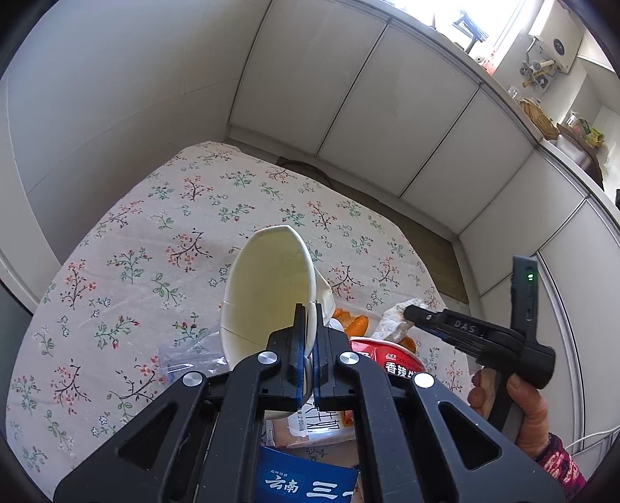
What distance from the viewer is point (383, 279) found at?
355 mm

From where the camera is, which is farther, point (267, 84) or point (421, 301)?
point (267, 84)

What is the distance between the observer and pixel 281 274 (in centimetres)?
14.3

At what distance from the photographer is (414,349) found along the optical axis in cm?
27.9

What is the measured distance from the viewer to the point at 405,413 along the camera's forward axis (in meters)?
0.06

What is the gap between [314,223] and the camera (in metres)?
0.36

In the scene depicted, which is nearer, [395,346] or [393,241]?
[395,346]

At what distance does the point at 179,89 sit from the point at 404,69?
705 mm

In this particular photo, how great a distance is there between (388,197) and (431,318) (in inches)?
34.92

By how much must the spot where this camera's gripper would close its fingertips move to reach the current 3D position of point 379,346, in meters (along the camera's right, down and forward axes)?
(0.071, 0.059, 0.092)

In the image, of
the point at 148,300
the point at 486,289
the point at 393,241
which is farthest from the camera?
the point at 486,289

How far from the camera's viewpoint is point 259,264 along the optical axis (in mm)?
149

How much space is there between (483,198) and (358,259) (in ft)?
3.06

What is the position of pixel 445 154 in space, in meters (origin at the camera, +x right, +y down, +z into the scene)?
(0.540, -0.394, 0.785)

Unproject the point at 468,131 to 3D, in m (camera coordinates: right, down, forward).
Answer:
(0.616, -0.472, 0.687)

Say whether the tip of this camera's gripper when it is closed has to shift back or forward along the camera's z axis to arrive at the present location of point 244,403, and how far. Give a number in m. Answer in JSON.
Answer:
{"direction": "back", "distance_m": 0.075}

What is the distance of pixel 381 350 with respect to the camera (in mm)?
216

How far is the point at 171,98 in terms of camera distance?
414 mm

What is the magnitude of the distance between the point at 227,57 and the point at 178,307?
0.74 meters

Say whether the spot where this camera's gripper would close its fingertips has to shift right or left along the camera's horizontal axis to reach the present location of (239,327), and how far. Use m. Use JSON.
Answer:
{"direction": "left", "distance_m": 0.046}

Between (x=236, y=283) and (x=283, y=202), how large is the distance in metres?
0.23

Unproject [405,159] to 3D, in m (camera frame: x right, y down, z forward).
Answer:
(0.380, -0.373, 0.850)

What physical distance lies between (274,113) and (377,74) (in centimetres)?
41.0

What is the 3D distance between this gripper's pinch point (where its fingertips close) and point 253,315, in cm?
4.0

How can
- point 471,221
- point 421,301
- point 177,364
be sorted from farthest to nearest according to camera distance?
point 471,221, point 421,301, point 177,364

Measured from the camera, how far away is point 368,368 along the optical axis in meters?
0.07
